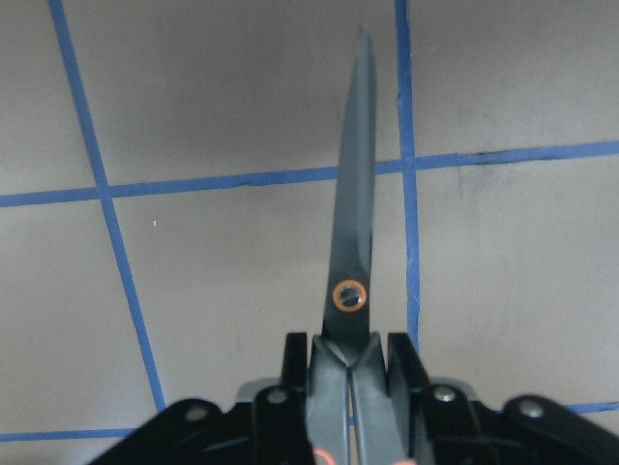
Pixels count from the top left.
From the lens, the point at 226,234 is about 36.3 cm away.
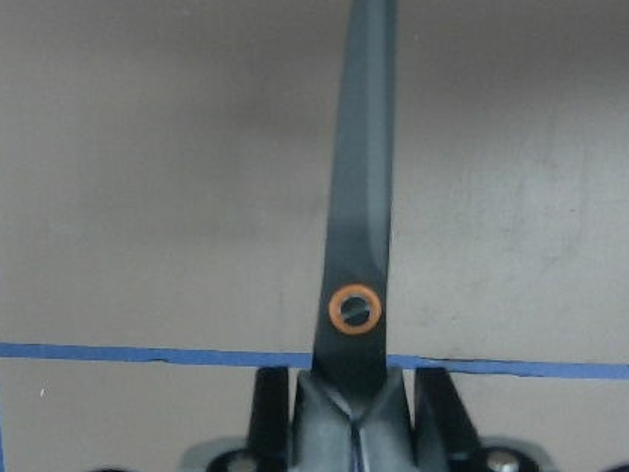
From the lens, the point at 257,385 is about 15.0 cm away.
